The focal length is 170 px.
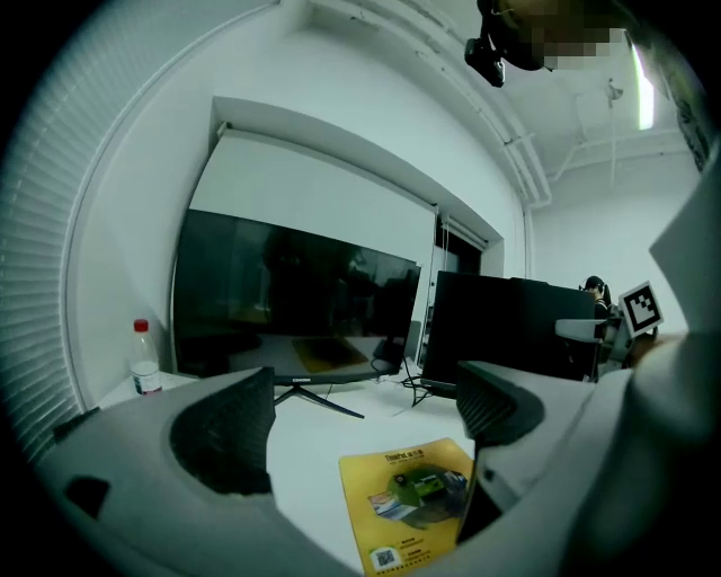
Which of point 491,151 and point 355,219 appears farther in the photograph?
point 491,151

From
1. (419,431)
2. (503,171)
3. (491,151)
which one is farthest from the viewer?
(503,171)

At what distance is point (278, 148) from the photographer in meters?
0.576

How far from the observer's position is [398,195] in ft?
2.880

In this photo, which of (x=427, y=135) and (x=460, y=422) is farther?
(x=427, y=135)

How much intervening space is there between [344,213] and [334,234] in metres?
0.115

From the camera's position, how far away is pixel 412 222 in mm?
931

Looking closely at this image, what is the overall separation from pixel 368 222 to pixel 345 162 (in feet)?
1.064

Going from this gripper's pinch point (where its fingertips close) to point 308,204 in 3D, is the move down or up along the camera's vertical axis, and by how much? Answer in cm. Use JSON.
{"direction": "up", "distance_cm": 39.6}

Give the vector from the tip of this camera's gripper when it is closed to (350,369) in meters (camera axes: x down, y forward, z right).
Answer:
(0.172, 0.322, -0.043)

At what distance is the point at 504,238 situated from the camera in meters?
1.288

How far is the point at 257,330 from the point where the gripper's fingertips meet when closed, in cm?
32.0

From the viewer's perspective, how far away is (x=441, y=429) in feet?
1.162

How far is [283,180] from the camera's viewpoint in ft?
1.972

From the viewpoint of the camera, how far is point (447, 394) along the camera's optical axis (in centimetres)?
52.1

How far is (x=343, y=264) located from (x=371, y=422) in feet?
1.377

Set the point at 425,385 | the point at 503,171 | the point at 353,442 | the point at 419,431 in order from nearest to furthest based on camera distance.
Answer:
the point at 353,442
the point at 419,431
the point at 425,385
the point at 503,171

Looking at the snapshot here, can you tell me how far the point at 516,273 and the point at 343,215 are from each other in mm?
1939

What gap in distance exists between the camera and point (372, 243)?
0.809 metres

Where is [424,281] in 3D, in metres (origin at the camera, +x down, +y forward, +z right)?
(-0.027, 0.986, 0.360)

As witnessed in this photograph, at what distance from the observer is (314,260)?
361 mm

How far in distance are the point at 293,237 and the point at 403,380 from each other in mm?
615

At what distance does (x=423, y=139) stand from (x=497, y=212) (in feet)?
3.262

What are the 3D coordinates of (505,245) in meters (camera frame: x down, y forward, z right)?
(-0.381, 1.303, 1.322)

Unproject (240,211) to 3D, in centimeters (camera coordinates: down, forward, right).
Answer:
(-28.3, 53.4, -46.9)

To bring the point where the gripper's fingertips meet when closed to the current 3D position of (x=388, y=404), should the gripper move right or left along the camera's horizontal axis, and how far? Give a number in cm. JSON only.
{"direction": "right", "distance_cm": 6.8}

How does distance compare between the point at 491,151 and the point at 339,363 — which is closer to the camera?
the point at 339,363
